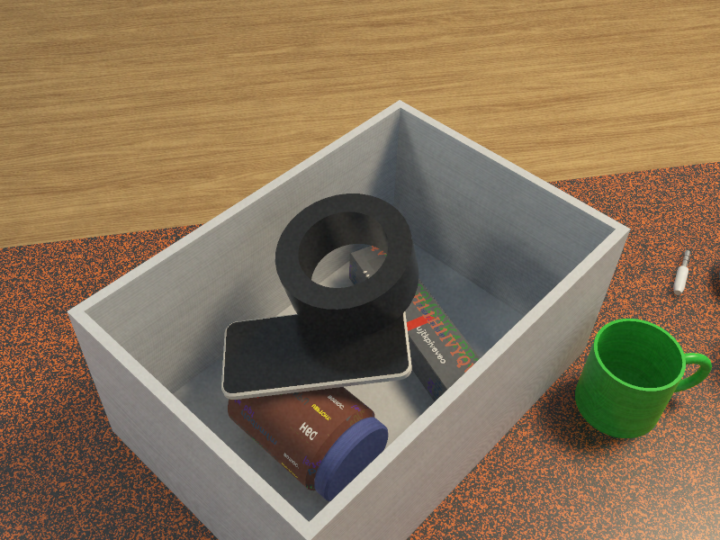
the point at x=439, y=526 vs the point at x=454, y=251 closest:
The point at x=439, y=526.
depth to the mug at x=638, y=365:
773 mm.
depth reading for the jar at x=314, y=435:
641 mm.
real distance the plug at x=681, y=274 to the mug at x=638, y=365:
149 mm.
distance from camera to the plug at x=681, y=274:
865 mm.
